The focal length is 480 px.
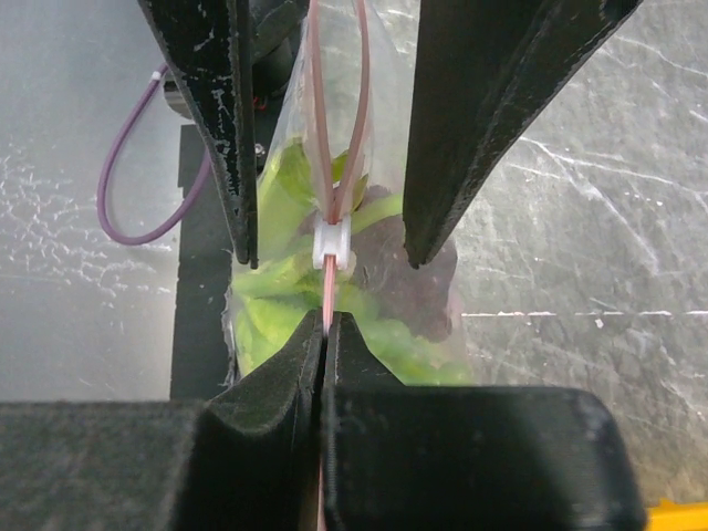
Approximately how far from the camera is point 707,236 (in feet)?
1.412

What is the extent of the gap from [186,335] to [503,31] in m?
0.393

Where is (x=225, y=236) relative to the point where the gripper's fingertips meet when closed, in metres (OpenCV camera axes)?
(-0.112, -0.045, 0.292)

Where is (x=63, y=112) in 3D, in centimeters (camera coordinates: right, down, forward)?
(-29.4, -15.5, 47.9)

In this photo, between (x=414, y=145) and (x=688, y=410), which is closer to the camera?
(x=414, y=145)

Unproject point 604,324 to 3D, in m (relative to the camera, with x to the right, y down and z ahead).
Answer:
(0.217, 0.051, 0.417)

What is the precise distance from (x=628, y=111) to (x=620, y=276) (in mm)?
164

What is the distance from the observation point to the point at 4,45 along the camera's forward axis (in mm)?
499

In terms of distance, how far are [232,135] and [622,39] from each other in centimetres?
52.4

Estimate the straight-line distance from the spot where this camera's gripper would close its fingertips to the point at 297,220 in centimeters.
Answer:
4.2

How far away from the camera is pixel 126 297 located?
0.434 meters

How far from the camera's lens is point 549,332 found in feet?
1.368

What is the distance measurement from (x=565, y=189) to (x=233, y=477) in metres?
0.460

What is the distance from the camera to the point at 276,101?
1.504 feet

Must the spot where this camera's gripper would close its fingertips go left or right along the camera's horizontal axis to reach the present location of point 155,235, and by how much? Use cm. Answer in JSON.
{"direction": "left", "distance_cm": 17.3}

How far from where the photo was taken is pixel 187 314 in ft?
1.401

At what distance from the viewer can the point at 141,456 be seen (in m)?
0.031

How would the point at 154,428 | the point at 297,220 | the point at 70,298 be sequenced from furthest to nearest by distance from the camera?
the point at 70,298 > the point at 297,220 > the point at 154,428

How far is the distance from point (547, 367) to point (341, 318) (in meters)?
0.333

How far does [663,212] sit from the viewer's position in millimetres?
437

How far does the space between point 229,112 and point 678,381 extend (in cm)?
45.2

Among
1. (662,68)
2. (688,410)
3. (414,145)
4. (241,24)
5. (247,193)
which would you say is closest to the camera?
(241,24)

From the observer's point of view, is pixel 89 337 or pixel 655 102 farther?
pixel 655 102

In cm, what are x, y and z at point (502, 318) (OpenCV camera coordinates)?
(13.0, 4.6, 42.1)

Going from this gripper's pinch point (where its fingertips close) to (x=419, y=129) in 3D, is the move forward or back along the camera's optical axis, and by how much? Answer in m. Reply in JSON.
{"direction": "back", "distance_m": 0.023}

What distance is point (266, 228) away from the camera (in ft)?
0.591

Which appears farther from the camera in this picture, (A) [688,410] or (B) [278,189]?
(A) [688,410]
